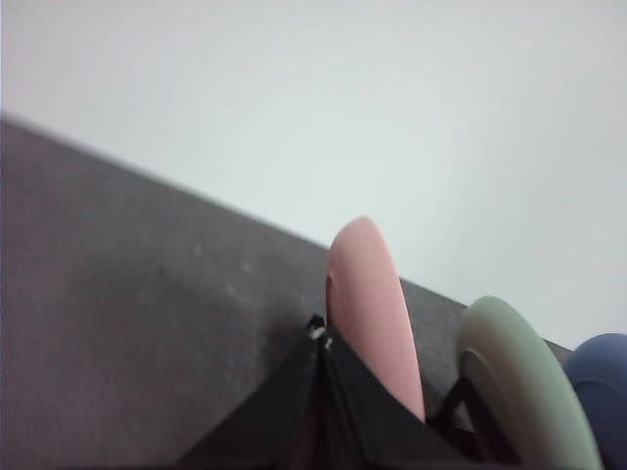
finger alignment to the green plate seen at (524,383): Right 0.136 m; down 0.128 m.
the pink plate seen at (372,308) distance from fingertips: 0.129 m.
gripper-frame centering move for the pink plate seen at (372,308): Right 0.028 m; down 0.055 m.
